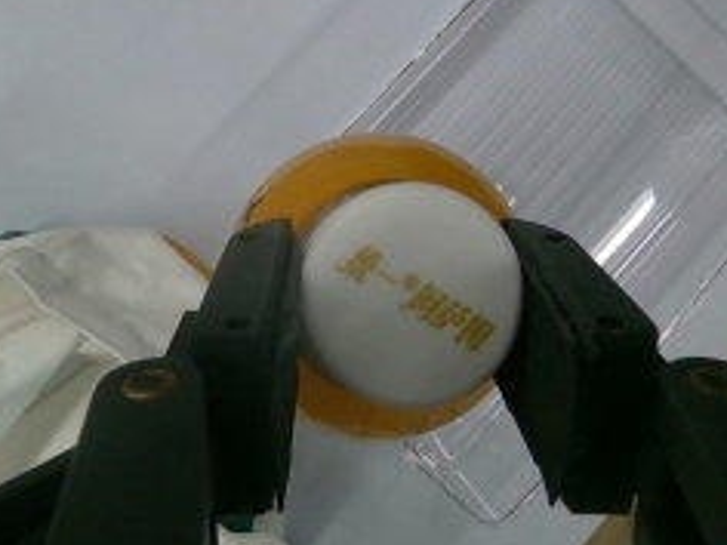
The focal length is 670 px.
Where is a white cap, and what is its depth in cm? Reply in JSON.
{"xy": [411, 284], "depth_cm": 9.1}
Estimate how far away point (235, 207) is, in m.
0.34
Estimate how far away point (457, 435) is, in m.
0.34
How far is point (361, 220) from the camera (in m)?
0.09
